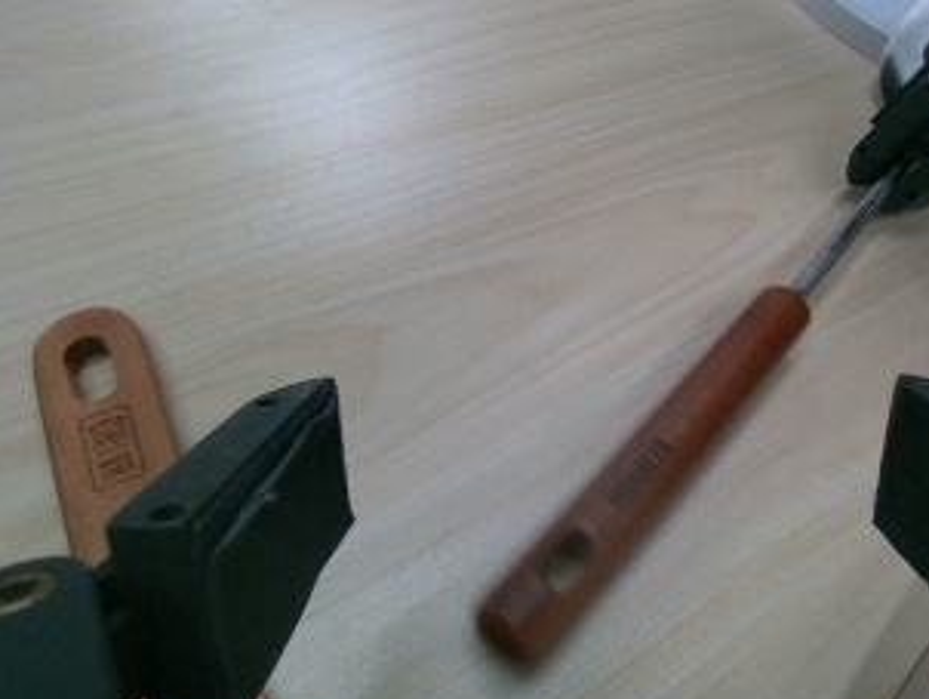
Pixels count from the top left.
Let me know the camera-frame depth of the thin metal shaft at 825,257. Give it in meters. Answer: 0.228
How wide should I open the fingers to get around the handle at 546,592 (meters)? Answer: 0.017
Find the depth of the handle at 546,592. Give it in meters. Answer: 0.148
